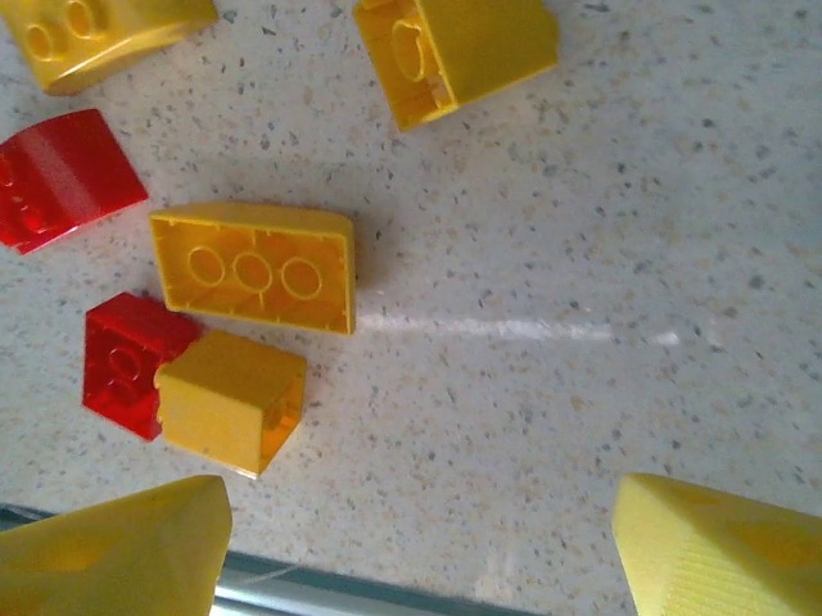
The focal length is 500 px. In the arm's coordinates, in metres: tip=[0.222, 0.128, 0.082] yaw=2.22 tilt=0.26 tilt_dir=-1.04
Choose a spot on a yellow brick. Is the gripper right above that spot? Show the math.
Yellow brick: at (233, 390)
Going straight down, the gripper lands at: (480, 326)
Error right in the image ≈ -0.076 m
Error up in the image ≈ -0.020 m
Image right, in the arm's axes = (cos(yaw), sin(yaw)) = (cos(2.22), sin(2.22)) = (-0.605, 0.797)
Image up, in the arm's axes = (-sin(yaw), cos(yaw)) = (-0.797, -0.605)
Move = error right × image right + error up × image up = -0.076 × (-0.605, 0.797) + (-0.020) × (-0.797, -0.605) = (0.062, -0.048) m
Target = tip + move = (0.222, 0.128) + (0.062, -0.048) = (0.284, 0.080) m
Distance to move = √(0.062² + (-0.048)²) = 0.078 m
Lined up (within 0.02 m)? 0.078 ≥ 0.02, so no
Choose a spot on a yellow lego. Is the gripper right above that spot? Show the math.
Yellow lego: at (266, 263)
Going straight down, the gripper lands at: (480, 326)
Error right in the image ≈ -0.060 m
Error up in the image ≈ 0.023 m
Image right, in the arm's axes = (cos(yaw), sin(yaw)) = (cos(2.22), sin(2.22)) = (-0.605, 0.797)
Image up, in the arm's axes = (-sin(yaw), cos(yaw)) = (-0.797, -0.605)
Move = error right × image right + error up × image up = -0.060 × (-0.605, 0.797) + 0.023 × (-0.797, -0.605) = (0.018, -0.062) m
Target = tip + move = (0.222, 0.128) + (0.018, -0.062) = (0.240, 0.066) m
Distance to move = √(0.018² + (-0.062)²) = 0.065 m
Lined up (within 0.02 m)? 0.065 ≥ 0.02, so no
